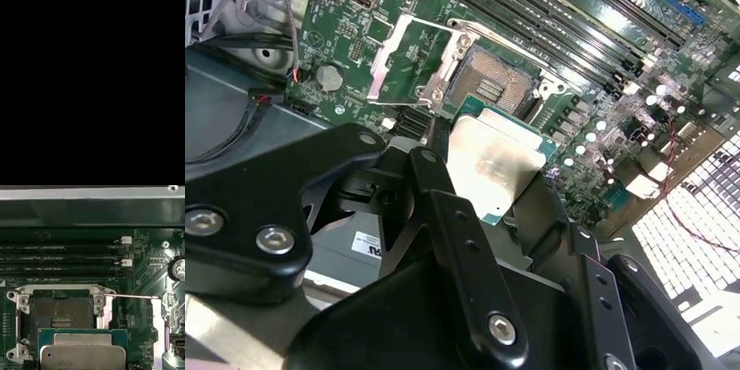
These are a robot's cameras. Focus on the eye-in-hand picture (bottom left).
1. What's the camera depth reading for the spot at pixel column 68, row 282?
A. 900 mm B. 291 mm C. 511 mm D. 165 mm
B
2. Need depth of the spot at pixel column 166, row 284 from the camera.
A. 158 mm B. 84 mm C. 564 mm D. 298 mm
D
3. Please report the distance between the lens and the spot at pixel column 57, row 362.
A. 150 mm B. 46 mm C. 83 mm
A
